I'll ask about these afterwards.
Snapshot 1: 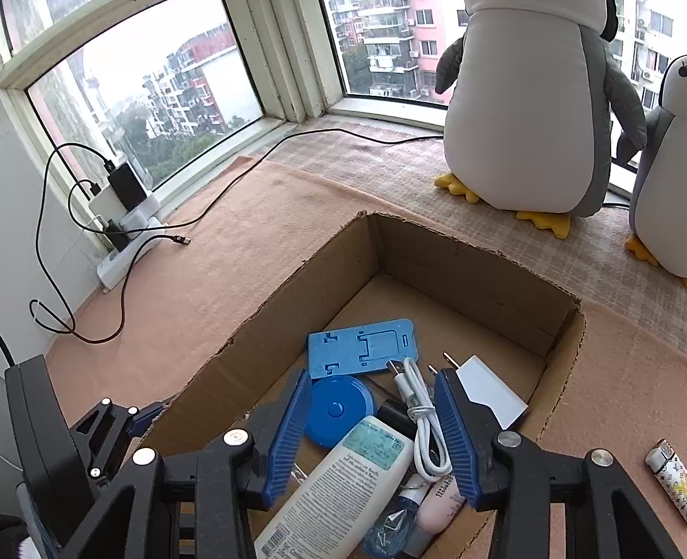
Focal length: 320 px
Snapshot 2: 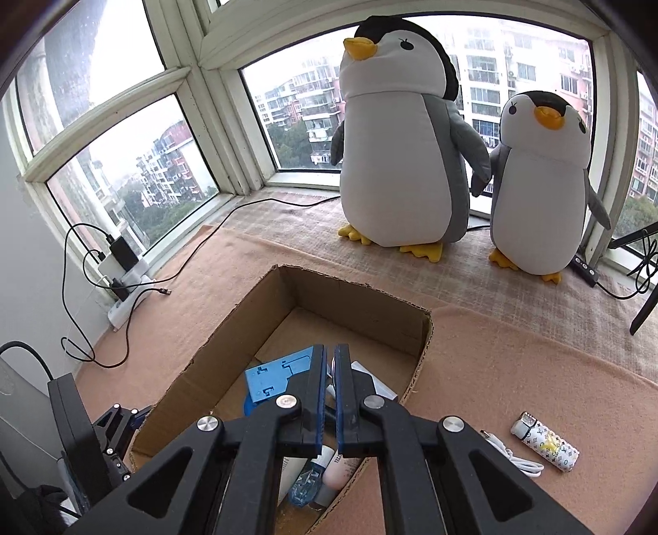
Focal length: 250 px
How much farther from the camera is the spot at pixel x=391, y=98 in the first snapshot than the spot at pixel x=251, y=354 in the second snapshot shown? 220 millimetres
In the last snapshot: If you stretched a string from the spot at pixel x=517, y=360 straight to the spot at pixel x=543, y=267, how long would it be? 120 millimetres
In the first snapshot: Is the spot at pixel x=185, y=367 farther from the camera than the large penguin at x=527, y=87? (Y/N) Y
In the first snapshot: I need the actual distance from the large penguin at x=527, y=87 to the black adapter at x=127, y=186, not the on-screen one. 489 millimetres
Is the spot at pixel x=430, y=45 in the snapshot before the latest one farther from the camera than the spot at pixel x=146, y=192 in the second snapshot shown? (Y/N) N
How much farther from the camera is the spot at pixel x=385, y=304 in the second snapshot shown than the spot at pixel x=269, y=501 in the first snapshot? 139 millimetres
